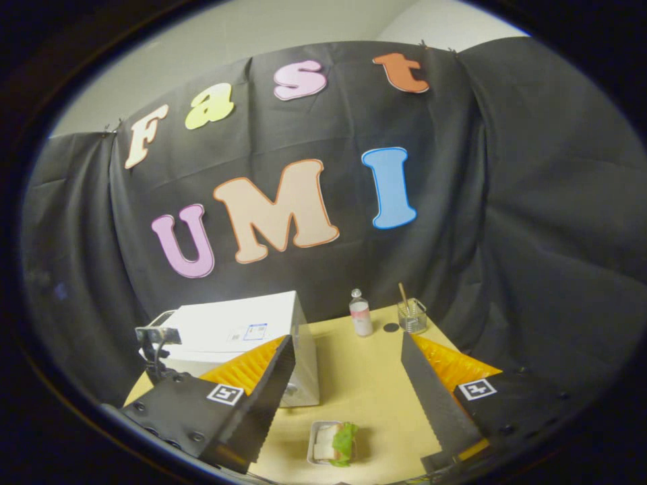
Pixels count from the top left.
<question>Let me know the depth of the surface at 240,168. Answer in centimeters. Just the number.</question>
<answer>62.7</answer>
<question>Checking: how far is the surface at 344,128 from the surface at 172,209 in centimeters? Just the number.</question>
<answer>68.5</answer>
<question>Where along the depth axis is the surface at 172,209, counting from the camera in centimeters? Just the number.</question>
<answer>65.8</answer>
<question>Who's closer to the camera, the surface at 349,250 or the surface at 344,128?</question>
<answer>surface at 344,128</answer>
<question>Distance, the surface at 349,250 to the surface at 382,343 in centimeters? Just the number.</question>
<answer>36.8</answer>
<question>What's the range from the camera to the surface at 499,113 in centimeters? Just the number.</question>
<answer>45.6</answer>
<question>What depth does the camera see the surface at 382,343 at in centimeters? Just the number.</question>
<answer>60.6</answer>
